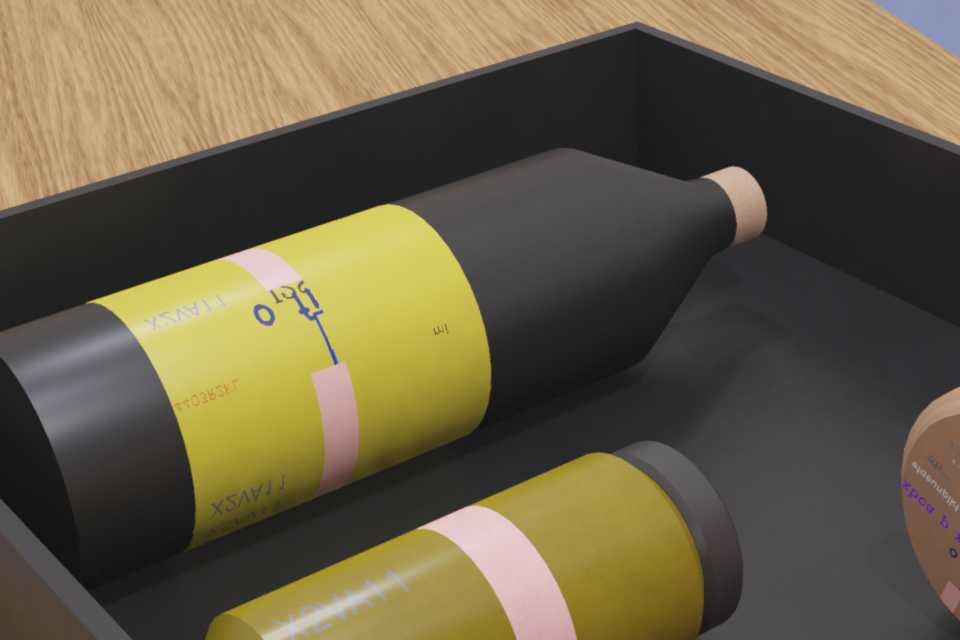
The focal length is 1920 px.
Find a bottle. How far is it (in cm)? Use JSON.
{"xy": [343, 350], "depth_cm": 62.5}
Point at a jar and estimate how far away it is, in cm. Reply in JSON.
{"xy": [533, 565], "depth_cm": 52.7}
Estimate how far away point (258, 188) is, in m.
0.78
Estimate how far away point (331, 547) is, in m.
0.65
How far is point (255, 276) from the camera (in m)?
0.63
